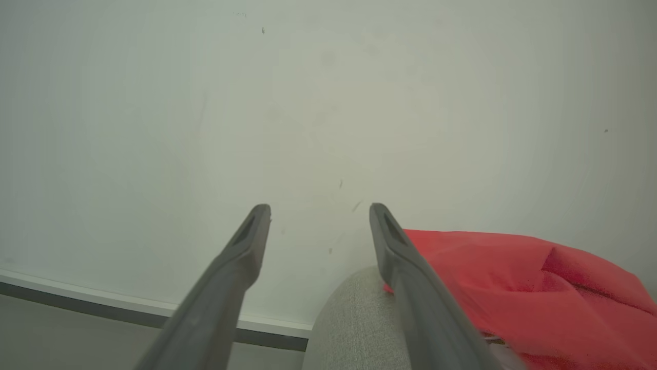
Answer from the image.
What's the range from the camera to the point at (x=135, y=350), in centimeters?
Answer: 45.4 centimeters
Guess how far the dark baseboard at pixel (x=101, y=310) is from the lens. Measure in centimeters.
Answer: 49.3 centimeters
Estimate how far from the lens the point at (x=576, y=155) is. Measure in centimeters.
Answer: 37.7 centimeters
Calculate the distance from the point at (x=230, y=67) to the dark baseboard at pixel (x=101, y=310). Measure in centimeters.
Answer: 54.5 centimeters
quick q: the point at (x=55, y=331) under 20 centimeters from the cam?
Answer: No
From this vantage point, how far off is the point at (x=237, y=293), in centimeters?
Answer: 7.9 centimeters
